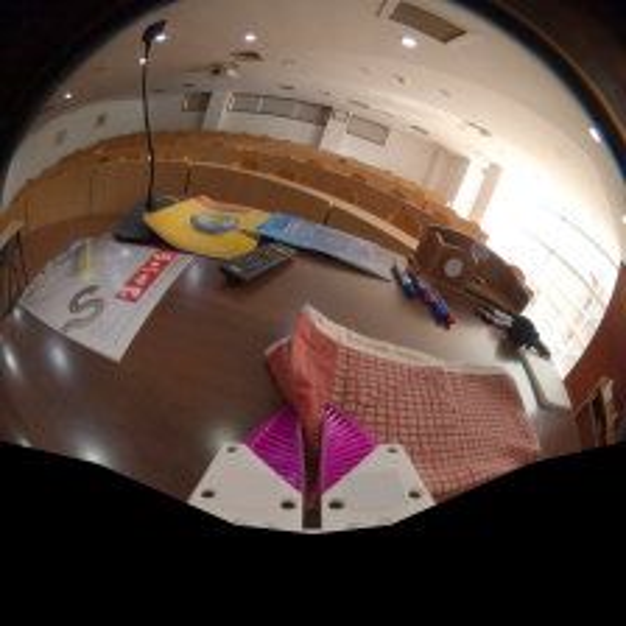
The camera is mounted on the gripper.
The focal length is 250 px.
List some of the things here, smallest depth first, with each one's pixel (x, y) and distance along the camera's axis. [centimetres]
- black remote control: [238, 269], 30.5 cm
- black microphone: [132, 227], 32.0 cm
- marker pen: [445, 314], 40.2 cm
- marker pen: [440, 311], 40.8 cm
- yellow book: [199, 224], 41.2 cm
- marker pen: [420, 286], 46.4 cm
- blue book: [359, 252], 51.4 cm

